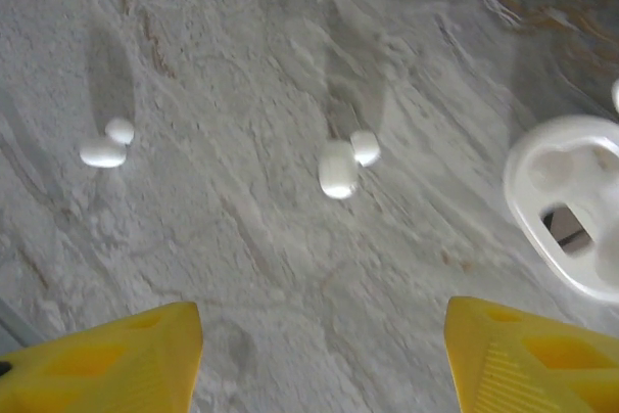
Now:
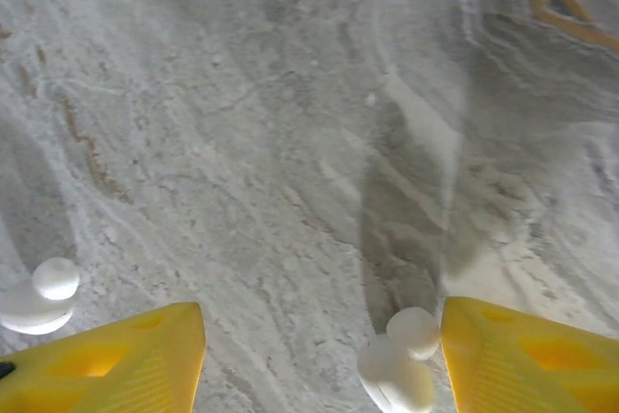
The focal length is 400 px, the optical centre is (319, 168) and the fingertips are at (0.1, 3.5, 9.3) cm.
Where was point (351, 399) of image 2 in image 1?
[304, 211]
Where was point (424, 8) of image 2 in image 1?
out of view
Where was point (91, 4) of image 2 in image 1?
out of view
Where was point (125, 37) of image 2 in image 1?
out of view
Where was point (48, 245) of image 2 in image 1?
[116, 115]
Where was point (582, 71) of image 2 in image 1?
out of view
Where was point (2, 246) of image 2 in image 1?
[86, 119]
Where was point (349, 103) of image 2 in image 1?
[307, 2]
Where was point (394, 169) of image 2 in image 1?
[332, 39]
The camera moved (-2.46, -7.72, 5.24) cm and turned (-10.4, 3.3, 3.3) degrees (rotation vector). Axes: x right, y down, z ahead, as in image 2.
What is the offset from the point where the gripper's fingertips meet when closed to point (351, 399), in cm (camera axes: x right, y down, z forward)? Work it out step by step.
Match in image 1: (304, 211)
Lens distortion: small
Without the rotation = (304, 211) rotated by (10.4, -3.3, -3.3) degrees = (281, 140)
Shift in y = 140 − 399 = -259 px
Pixels from centre = 140 − 168 = -28 px
Depth = (focal length × move down − pixels from centre × move ahead) ÷ shift = (400 × (-7.72) − (-28) × 5.24) ÷ (-259) = (-3088 − (-146.72)) ÷ (-259) = -2941.28 ÷ (-259) = 11.4 cm
Right of the camera = (x − centre x) × depth ÷ focal length = (351 − 319) × 11.4 ÷ 400 = 0.9 cm
Down from the camera = (y − centre y) × depth ÷ focal length = (399 − 168) × 11.4 ÷ 400 = 6.6 cm
Offset = (right, down, depth) − fingertips = (0.9, 6.6, 11.4) − (0.1, 3.5, 9.3) = (0.8, 3.1, 2.1) cm
Between the fingers? no
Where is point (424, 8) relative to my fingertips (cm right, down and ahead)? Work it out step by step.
Match in image 1: out of view, so can't triangulate
Depth ≈ 8.1 cm
Right of the camera = (x − centre x) × depth ÷ focal length = (424 − 319) × 8.1 ÷ 400 = 2.1 cm
Down from the camera = (y − centre y) × depth ÷ focal length = (8 − 168) × 8.1 ÷ 400 = -3.2 cm
Offset = (right, down, depth) − fingertips = (2.1, -3.2, 8.1) − (0.1, 3.5, 9.3) = (2.0, -6.7, -1.2) cm
Between the fingers? no
